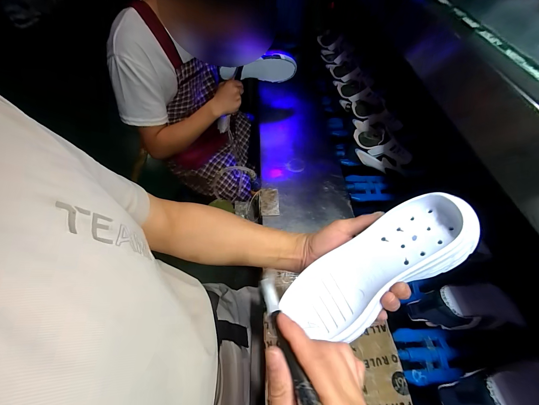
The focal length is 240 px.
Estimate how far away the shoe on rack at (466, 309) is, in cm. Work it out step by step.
Edges: (406, 309), (517, 307)
Physical size ≈ 22.0 cm
Apparent size = sqrt((517 - 406)^2 + (309 - 307)^2) = 111 px
Distance = focal length * physical size / apparent size = 240 * 22.0 / 111 = 47.6 cm
